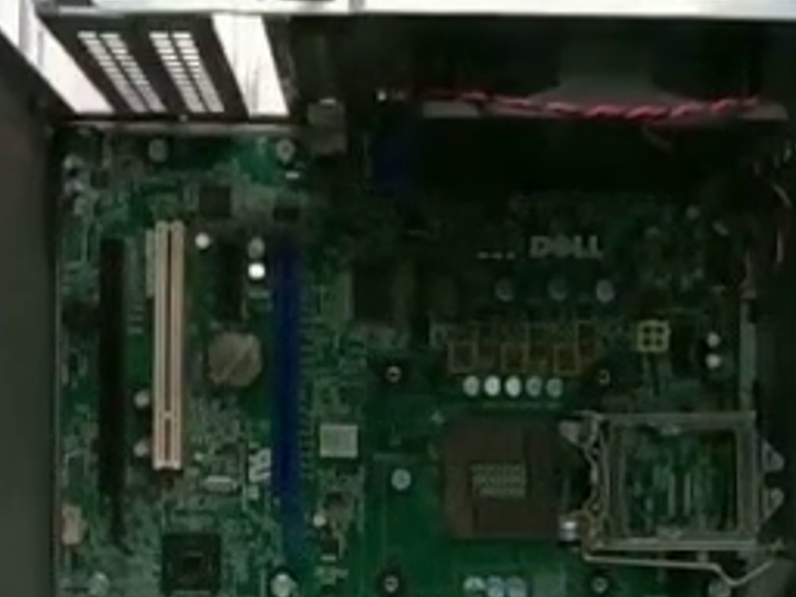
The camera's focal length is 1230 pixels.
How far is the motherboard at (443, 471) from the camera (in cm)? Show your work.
Physical size ≈ 24.6 cm
Endpoints: (61, 468), (773, 475)
Size in pixels = √((773 − 61)² + (475 − 468)²) = 712 px
Distance from the camera = focal length × physical size / size in pixels = 1230 × 24.6 / 712 = 42.5 cm
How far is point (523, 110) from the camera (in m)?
0.294
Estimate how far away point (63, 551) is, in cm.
43.5
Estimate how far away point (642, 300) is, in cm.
43.6
